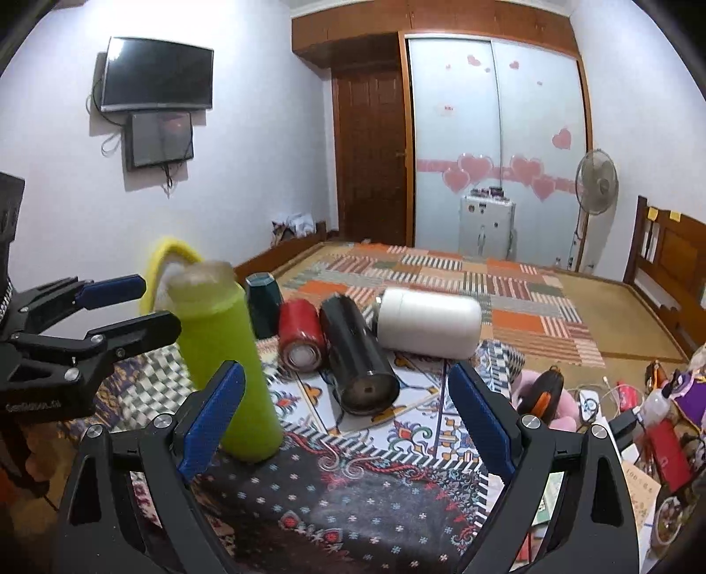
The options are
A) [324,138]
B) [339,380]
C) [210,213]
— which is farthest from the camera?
[324,138]

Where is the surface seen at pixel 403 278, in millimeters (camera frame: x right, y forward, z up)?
(228, 1058, 58)

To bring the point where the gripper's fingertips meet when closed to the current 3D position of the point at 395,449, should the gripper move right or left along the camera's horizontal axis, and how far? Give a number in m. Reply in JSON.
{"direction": "right", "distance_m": 0.047}

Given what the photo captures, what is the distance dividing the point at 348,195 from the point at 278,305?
2656mm

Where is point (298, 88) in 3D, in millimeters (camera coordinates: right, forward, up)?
(-432, 1977, 1882)

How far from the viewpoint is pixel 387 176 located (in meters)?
2.574

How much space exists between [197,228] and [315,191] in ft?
4.923

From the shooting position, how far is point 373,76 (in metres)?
2.134

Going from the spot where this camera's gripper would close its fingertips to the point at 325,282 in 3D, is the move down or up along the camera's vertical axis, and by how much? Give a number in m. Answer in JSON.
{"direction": "up", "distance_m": 0.077}

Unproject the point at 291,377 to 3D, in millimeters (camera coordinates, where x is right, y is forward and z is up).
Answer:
(-67, 331, -107)

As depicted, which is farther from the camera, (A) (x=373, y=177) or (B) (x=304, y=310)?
(A) (x=373, y=177)

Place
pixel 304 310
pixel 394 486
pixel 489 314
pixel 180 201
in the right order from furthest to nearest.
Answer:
pixel 180 201 → pixel 489 314 → pixel 304 310 → pixel 394 486

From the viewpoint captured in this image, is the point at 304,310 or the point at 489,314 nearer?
the point at 304,310

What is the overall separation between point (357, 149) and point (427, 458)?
287.8cm

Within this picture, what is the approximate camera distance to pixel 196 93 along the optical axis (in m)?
1.027

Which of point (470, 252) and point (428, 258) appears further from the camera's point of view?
point (470, 252)

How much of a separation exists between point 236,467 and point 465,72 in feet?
7.922

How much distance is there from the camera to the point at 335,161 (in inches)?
107.42

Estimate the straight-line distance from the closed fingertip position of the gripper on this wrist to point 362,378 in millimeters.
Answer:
125

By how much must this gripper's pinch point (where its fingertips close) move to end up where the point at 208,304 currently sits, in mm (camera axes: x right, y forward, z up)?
(-86, 27, 29)

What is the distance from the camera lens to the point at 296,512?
6.51 inches

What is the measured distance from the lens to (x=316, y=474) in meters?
0.203

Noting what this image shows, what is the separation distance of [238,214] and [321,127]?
1.524 m

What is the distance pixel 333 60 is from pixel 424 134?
1388 millimetres

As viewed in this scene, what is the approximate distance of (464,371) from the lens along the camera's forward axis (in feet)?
0.325

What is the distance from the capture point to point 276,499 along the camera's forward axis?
6.94 inches

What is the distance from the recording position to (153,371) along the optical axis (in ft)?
1.001
